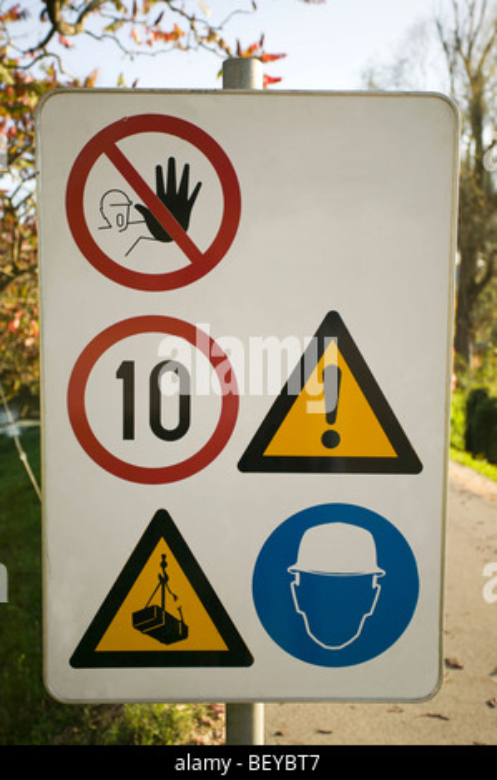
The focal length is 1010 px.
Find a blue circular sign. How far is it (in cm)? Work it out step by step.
Location: (336, 585)
Opposite edges: (258, 613), (414, 558)
Span in pixels = √((414 - 258)² + (613 - 558)²) = 165 px
Physical span ≈ 24.5 cm
Depth = focal length · physical span / span in pixels = 1010 · 24.5 / 165 = 150.0 cm
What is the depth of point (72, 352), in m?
1.462
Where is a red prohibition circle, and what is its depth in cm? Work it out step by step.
Location: (153, 201)
Opposite edges: (102, 130), (205, 274)
Span in pixels = √((205 - 102)² + (274 - 130)²) = 177 px
Physical span ≈ 25.6 cm
Depth = focal length · physical span / span in pixels = 1010 · 25.6 / 177 = 146.1 cm
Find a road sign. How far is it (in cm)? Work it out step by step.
Location: (246, 394)
Opposite edges: (241, 697), (251, 95)
Span in pixels = √((251 - 241)² + (697 - 95)²) = 602 px
Physical span ≈ 87.6 cm
Depth = focal length · physical span / span in pixels = 1010 · 87.6 / 602 = 147.0 cm
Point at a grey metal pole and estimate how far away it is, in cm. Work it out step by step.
Location: (243, 714)
Opposite edges: (243, 57), (248, 744)
Span in pixels = √((248 - 243)² + (744 - 57)²) = 687 px
Physical span ≈ 104.4 cm
Depth = focal length · physical span / span in pixels = 1010 · 104.4 / 687 = 153.5 cm
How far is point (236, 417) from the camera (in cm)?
146.4
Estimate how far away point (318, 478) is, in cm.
147.1
